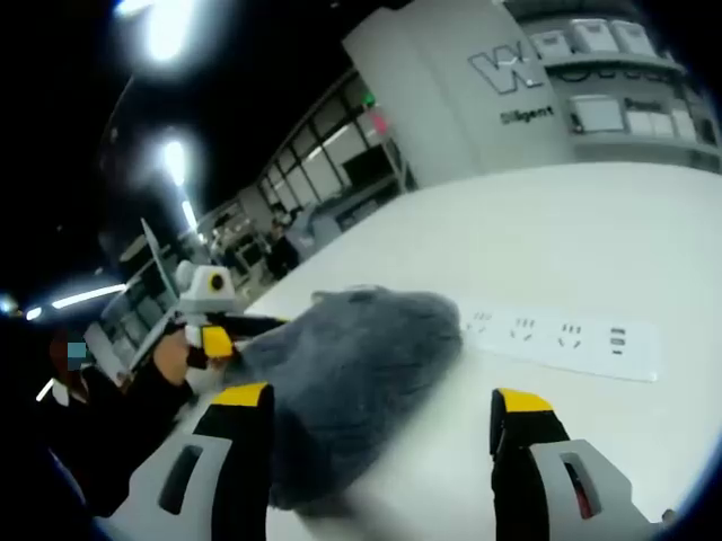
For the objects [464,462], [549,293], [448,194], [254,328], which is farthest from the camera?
[448,194]

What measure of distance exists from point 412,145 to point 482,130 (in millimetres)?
751

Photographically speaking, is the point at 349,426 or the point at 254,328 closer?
the point at 349,426

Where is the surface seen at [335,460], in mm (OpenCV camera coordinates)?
(-25, 107, 112)

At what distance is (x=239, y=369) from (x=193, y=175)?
5098 mm

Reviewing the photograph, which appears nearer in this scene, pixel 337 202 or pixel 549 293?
pixel 549 293

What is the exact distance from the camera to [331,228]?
2126 mm

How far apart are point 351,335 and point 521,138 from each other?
7.672 ft

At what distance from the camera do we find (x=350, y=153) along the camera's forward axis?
11.557 feet

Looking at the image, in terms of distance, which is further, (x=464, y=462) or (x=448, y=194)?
(x=448, y=194)

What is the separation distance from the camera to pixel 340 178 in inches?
157.33

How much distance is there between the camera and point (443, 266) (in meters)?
0.31

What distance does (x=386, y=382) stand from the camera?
139mm

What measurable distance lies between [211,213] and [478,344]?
602.7 centimetres

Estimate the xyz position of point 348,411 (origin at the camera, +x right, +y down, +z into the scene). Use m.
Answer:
(-0.018, 0.078, 0.126)

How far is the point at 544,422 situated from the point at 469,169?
2441mm

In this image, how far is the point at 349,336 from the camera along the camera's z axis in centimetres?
16.6

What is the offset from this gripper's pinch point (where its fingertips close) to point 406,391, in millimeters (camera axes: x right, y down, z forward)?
(7, 15, 12)

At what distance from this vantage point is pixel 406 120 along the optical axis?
2020mm

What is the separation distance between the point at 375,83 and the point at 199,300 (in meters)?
2.67

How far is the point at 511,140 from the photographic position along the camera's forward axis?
1.65 metres

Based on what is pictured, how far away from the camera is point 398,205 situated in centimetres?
76.8

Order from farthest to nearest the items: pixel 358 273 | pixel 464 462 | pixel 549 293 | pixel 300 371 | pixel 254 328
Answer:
pixel 358 273 → pixel 254 328 → pixel 549 293 → pixel 300 371 → pixel 464 462

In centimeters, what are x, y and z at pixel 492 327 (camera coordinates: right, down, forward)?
(9.9, 4.0, 18.8)

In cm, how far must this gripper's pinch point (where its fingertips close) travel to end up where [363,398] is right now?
2.5

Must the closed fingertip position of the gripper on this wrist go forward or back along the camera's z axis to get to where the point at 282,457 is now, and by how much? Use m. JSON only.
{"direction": "back", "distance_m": 0.024}

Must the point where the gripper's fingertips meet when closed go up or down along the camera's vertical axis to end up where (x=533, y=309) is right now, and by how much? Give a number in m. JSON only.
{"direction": "up", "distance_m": 0.030}
